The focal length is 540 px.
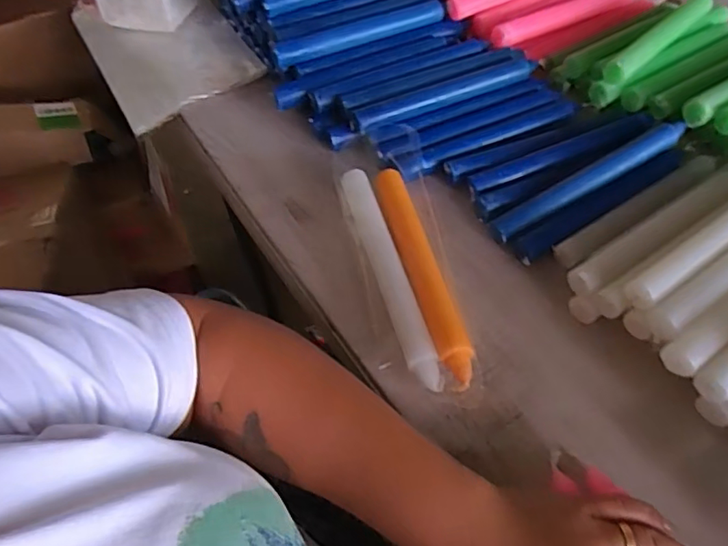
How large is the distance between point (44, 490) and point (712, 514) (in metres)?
0.367

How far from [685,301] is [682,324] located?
19 millimetres

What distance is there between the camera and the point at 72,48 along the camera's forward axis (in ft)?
2.809

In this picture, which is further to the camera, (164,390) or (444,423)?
(444,423)

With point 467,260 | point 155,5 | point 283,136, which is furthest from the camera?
point 155,5

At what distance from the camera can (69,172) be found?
78.8 cm

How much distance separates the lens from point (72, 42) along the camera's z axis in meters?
0.853

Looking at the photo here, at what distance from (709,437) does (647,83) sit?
1.106 ft

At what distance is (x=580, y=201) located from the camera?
0.449 m

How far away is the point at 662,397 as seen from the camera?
1.192 ft

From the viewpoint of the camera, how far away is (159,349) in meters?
0.302

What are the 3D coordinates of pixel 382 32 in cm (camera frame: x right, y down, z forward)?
(2.0, -25.1, 56.7)

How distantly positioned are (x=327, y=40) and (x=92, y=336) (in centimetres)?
39.4

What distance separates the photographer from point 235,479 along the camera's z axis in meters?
0.266

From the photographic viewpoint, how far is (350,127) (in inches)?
20.05

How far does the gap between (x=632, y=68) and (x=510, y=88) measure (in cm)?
11.4

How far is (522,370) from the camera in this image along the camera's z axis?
0.386 m

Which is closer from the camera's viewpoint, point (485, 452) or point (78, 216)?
point (485, 452)

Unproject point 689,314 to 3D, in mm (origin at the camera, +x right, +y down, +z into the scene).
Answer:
(213, 27, 341)

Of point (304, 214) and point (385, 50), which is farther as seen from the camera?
point (385, 50)

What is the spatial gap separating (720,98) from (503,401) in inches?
13.43

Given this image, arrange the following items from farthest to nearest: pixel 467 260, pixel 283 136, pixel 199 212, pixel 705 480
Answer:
pixel 199 212
pixel 283 136
pixel 467 260
pixel 705 480

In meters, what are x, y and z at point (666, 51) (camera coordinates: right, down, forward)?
(0.304, -0.223, 0.529)
